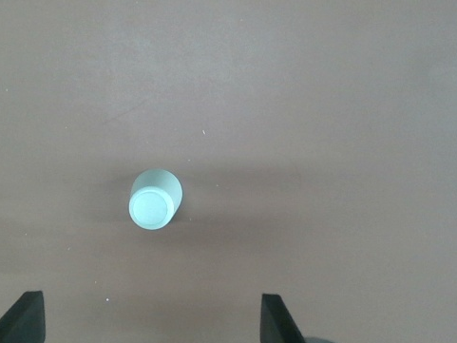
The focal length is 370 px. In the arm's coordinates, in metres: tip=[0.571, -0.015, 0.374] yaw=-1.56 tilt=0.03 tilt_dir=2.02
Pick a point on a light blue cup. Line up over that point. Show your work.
Light blue cup: at (156, 196)
Where the gripper would land: (178, 176)
Offset right in the image ≈ -0.026 m
Offset up in the image ≈ -0.012 m
Image right, in the arm's axes = (cos(yaw), sin(yaw)) = (cos(-1.56), sin(-1.56)) = (0.011, -1.000)
Image up, in the arm's axes = (-sin(yaw), cos(yaw)) = (1.000, 0.011)
Move = offset right × image right + offset up × image up = -0.026 × (0.011, -1.000) + (-0.012) × (1.000, 0.011) = (-0.012, 0.026) m
Target = tip + move = (0.571, -0.015) + (-0.012, 0.026) = (0.559, 0.011) m
Distance to move = √((-0.012)² + 0.026²) = 0.029 m
Lined up before moving (within 0.02 m)? 0.029 ≥ 0.02, so no
